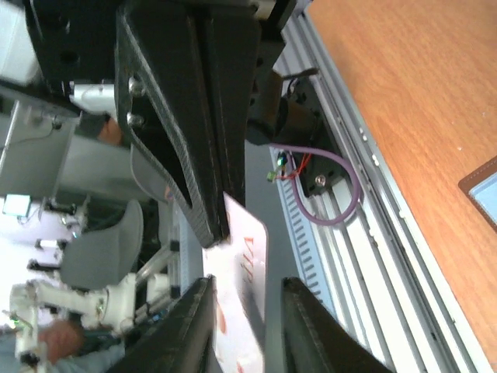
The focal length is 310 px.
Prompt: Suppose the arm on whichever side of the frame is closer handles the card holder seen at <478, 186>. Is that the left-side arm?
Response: no

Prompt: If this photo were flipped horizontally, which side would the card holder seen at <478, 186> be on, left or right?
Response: left

